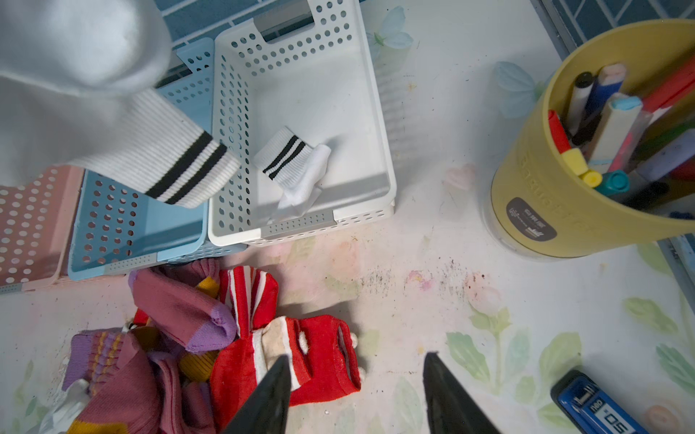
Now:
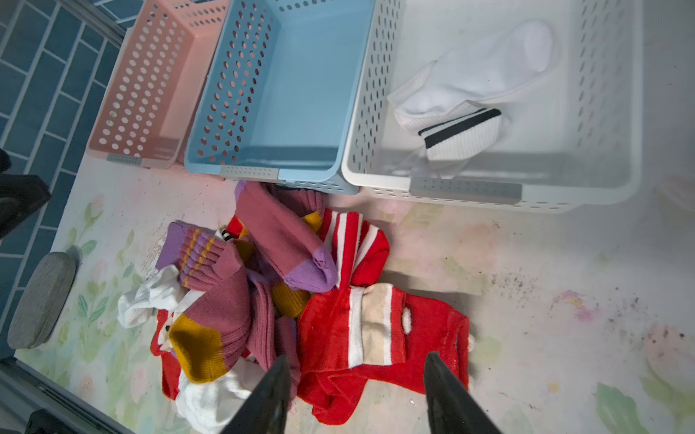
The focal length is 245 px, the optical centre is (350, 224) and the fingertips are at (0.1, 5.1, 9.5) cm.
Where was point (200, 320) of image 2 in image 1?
[97, 419]
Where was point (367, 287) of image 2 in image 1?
[266, 326]
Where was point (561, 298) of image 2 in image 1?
[408, 278]
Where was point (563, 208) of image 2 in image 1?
[385, 213]
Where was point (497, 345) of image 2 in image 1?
[376, 334]
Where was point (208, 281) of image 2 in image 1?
[113, 379]
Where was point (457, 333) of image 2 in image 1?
[341, 337]
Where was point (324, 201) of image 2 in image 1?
[217, 265]
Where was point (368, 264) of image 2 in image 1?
[262, 306]
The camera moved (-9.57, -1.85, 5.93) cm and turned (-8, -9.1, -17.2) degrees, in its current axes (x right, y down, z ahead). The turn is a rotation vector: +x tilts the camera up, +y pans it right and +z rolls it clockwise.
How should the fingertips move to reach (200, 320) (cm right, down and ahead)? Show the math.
In image 1: (97, 419)
Lens distortion: small
With the camera's turn undone = (97, 419) rotated by (8, 9.1, 17.2) degrees = (149, 288)
Shift in x = 149 − 200 = -51 px
Pixels from centre = 149 − 350 = -201 px
Depth = (focal length × move right − pixels from centre × move ahead) ÷ shift = (245 × (-9.57) − (-201) × 5.93) ÷ (-51) = (-2344.65 − (-1191.93)) ÷ (-51) = -1152.72 ÷ (-51) = 22.6 cm
Right of the camera ≈ -14.0 cm
Down from the camera ≈ 8.2 cm
Offset = (right, down, depth) − fingertips = (-14.0, 8.2, 22.6) − (0.1, 5.1, 9.5) = (-14.1, 3.1, 13.1) cm
Between the fingers? no
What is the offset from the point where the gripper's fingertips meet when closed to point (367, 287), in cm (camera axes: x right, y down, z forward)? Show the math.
In image 1: (266, 326)
Lens distortion: small
With the camera's turn undone = (266, 326) rotated by (8, 9.1, 17.2) degrees = (290, 264)
Shift in x = 290 − 367 = -77 px
Pixels from centre = 290 − 350 = -60 px
Depth = (focal length × move right − pixels from centre × move ahead) ÷ shift = (245 × (-9.57) − (-60) × 5.93) ÷ (-77) = (-2344.65 − (-355.8)) ÷ (-77) = -1988.85 ÷ (-77) = 25.8 cm
Right of the camera ≈ 1.8 cm
Down from the camera ≈ 6.1 cm
Offset = (right, down, depth) − fingertips = (1.8, 6.1, 25.8) − (0.1, 5.1, 9.5) = (1.7, 1.0, 16.3) cm
Between the fingers? no
